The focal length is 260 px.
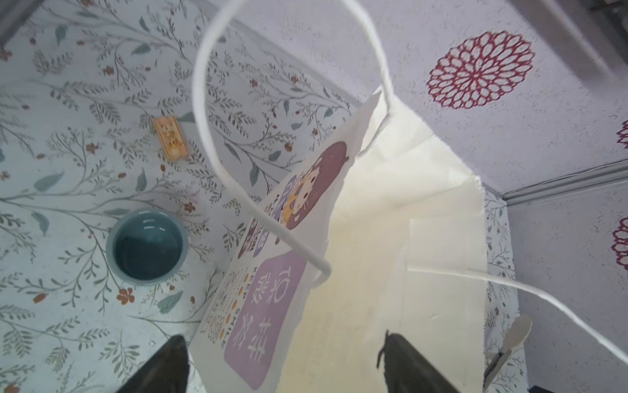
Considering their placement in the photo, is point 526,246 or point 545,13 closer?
point 545,13

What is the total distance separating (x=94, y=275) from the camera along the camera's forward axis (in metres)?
0.270

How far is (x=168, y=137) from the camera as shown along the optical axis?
1.122 feet

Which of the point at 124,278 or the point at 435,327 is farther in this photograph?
the point at 124,278

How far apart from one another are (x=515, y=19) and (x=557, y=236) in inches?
22.69

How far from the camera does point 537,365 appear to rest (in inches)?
27.26

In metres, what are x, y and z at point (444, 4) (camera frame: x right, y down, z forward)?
(0.212, -0.296, 0.452)

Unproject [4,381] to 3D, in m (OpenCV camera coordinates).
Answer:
(-0.303, 0.170, 0.213)

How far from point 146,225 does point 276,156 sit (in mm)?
227

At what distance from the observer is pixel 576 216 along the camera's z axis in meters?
0.739

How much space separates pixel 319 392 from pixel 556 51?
63.8 cm

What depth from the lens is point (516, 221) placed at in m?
0.847

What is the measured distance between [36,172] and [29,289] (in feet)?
0.408

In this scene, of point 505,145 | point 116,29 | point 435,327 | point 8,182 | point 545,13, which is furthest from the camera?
point 505,145

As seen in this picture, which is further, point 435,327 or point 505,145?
point 505,145

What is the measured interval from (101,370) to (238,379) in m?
0.240

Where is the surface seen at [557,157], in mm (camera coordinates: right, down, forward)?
(606, -91, 709)

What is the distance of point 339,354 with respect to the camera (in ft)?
0.752

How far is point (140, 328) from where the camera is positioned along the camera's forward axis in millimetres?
280

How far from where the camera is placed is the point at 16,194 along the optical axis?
25.2cm

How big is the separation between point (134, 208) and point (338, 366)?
0.975 feet

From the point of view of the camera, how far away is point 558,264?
73.4 centimetres

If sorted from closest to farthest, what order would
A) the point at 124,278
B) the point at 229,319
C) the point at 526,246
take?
the point at 229,319 → the point at 124,278 → the point at 526,246
